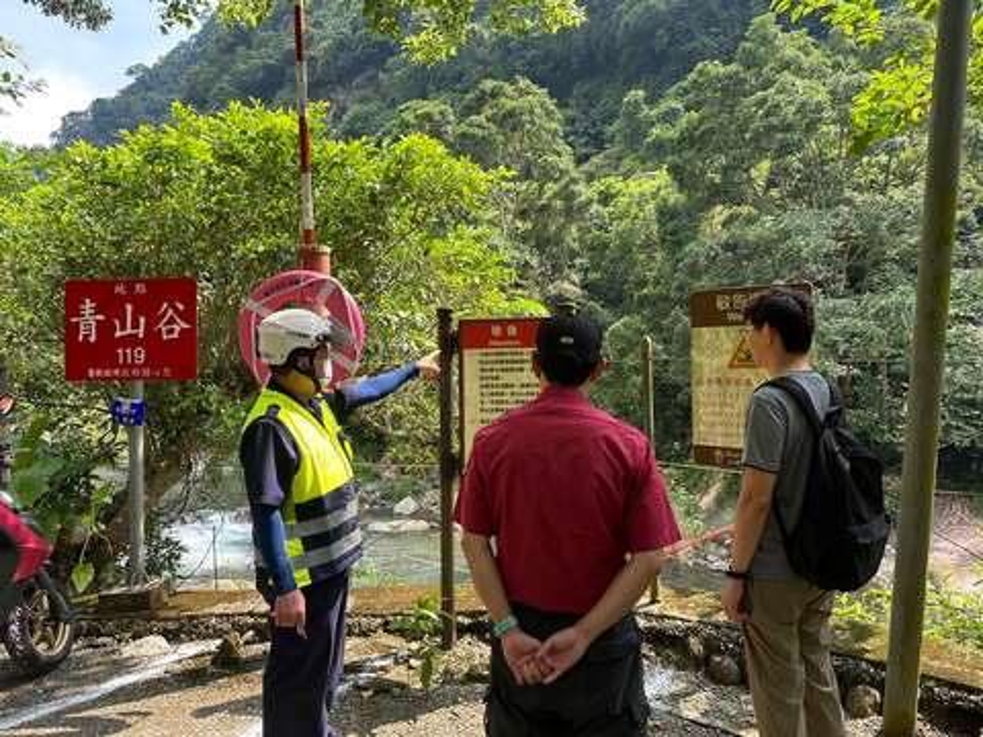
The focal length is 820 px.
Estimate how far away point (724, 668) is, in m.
3.805
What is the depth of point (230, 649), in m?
4.082
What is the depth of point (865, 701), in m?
3.445
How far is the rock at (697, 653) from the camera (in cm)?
398.2
